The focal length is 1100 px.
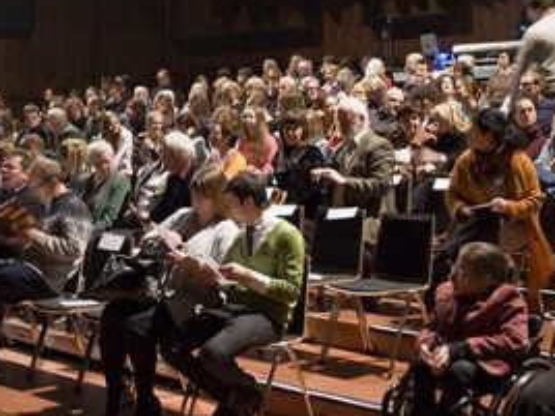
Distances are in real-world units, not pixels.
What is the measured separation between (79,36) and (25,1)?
3.55 ft

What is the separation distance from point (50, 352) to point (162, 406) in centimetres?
142

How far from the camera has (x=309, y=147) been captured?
231 inches

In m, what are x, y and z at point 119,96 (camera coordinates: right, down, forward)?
(-1.68, -1.19, 11.55)

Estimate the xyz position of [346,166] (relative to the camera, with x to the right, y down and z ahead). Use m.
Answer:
(0.36, -0.22, 5.72)

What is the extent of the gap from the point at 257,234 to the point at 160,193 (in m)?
1.80

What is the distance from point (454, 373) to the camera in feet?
10.6

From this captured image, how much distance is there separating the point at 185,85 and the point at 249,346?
11434 millimetres

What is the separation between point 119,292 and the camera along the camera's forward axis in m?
4.38

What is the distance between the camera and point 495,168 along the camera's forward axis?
4549mm

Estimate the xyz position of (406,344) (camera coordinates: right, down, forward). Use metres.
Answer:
(0.59, 0.62, 5.07)

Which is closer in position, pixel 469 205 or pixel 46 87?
pixel 469 205

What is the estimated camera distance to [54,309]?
16.5 ft

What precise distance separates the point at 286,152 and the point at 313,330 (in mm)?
1091

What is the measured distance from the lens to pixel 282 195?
5.84 m

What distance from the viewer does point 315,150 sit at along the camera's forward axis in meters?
5.85

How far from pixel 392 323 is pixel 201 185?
1.51 meters

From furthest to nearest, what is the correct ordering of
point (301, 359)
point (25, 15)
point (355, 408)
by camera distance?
point (25, 15) > point (301, 359) > point (355, 408)

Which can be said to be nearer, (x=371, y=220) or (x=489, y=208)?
(x=489, y=208)

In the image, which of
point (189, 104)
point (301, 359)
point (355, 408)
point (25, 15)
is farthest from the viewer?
point (25, 15)

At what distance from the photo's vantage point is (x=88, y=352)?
510 cm

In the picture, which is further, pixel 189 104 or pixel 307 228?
pixel 189 104

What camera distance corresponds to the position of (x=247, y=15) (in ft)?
49.3
